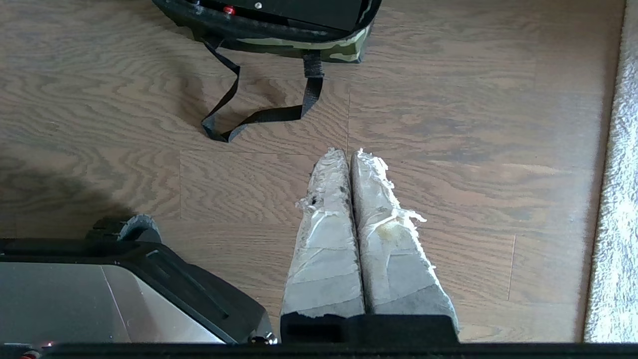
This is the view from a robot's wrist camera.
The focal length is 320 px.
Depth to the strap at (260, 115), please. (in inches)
22.1
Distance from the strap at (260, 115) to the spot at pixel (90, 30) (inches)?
13.3
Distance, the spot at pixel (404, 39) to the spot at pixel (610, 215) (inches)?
19.5
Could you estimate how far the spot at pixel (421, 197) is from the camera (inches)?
22.6
